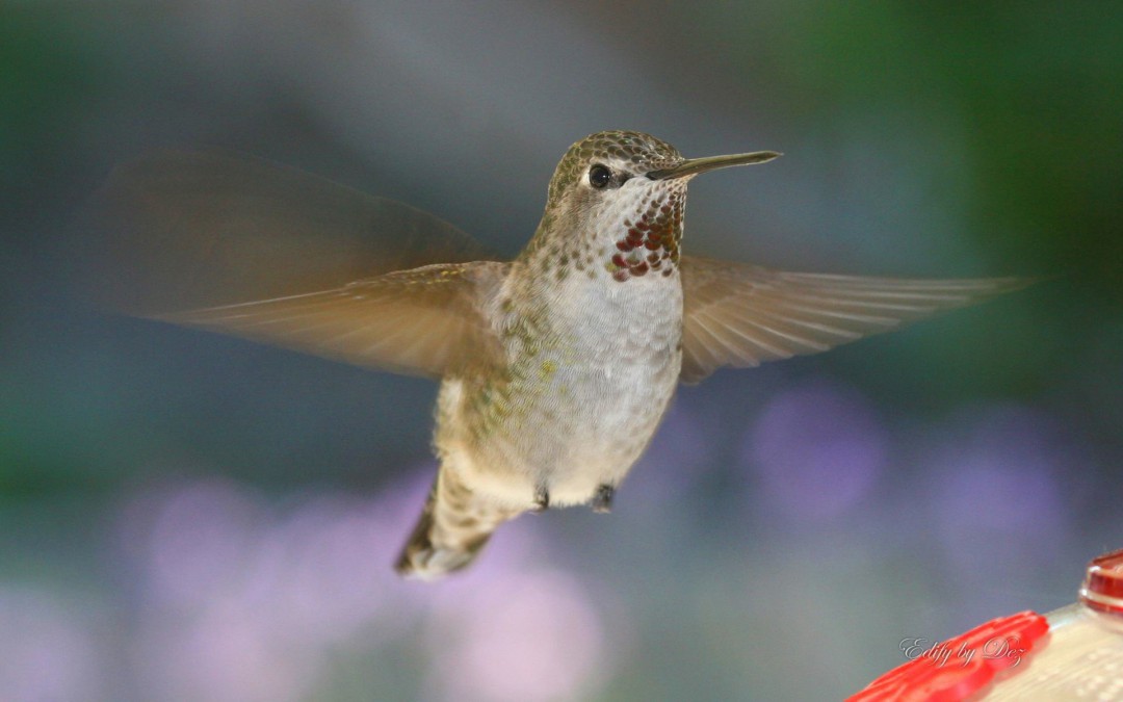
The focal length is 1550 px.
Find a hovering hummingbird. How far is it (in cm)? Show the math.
Pixel: (496, 320)
Endpoints: (112, 253), (1015, 286)
Apparent size = √((1015 − 112)² + (286 − 253)²) = 904 px
Actual size ≈ 10.5 cm
Distance = focal length × actual size / apparent size = 1550 × 10.5 / 904 = 18.0 cm
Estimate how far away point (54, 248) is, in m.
0.256
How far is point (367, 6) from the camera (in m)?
0.266
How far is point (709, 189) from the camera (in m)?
0.272
